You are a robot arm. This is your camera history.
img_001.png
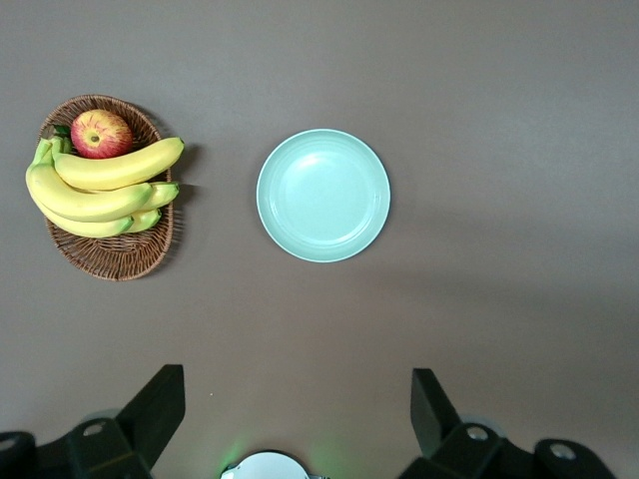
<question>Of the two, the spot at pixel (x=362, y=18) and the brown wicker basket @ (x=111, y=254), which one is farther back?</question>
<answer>The brown wicker basket @ (x=111, y=254).</answer>
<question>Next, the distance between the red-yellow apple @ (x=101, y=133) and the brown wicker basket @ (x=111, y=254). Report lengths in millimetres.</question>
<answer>Approximately 202mm.</answer>
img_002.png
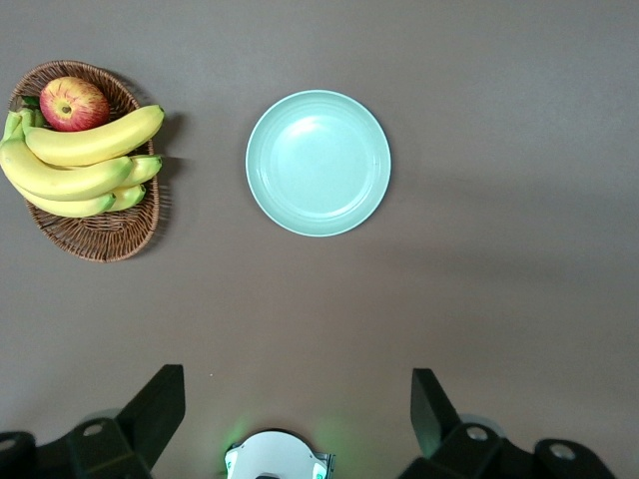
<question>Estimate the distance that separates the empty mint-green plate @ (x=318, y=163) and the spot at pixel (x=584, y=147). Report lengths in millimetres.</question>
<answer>Approximately 365mm.</answer>
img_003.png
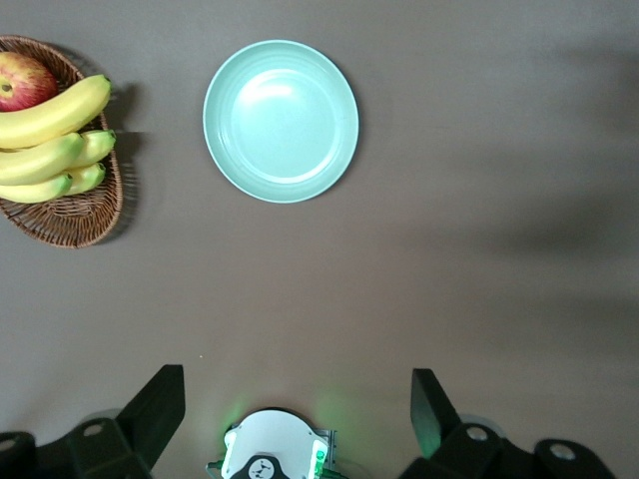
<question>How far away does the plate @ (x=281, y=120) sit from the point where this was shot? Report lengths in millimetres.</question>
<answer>Approximately 505mm.</answer>
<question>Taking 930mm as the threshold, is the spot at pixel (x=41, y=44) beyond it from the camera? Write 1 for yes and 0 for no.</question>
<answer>0</answer>
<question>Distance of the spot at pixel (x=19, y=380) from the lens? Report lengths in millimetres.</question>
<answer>Approximately 716mm.</answer>
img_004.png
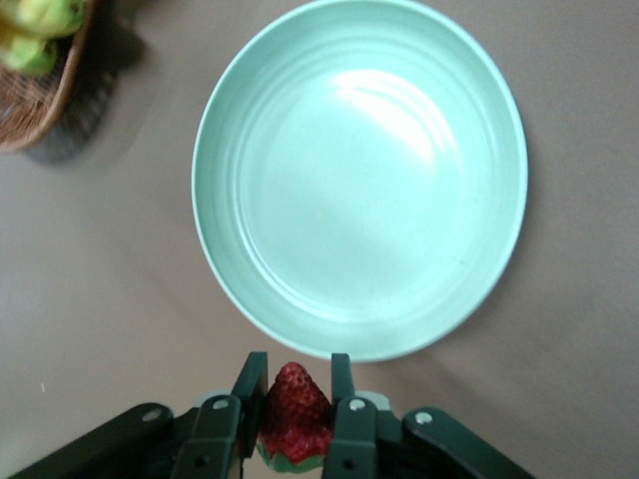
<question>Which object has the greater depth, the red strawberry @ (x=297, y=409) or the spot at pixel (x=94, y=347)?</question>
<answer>The spot at pixel (x=94, y=347).</answer>
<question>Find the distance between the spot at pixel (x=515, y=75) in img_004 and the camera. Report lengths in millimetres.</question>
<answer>Approximately 192mm.</answer>
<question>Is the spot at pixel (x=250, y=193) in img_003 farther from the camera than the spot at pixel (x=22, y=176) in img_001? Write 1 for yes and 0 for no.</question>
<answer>0</answer>
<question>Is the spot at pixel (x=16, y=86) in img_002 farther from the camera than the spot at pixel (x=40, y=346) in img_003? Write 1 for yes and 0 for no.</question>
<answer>0</answer>
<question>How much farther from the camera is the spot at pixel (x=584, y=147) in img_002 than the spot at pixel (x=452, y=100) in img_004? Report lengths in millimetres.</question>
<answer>324mm.</answer>
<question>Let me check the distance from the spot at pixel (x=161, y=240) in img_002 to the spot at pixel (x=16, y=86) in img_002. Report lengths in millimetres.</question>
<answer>Approximately 275mm.</answer>
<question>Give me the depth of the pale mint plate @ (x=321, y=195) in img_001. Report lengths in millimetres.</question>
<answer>Approximately 594mm.</answer>
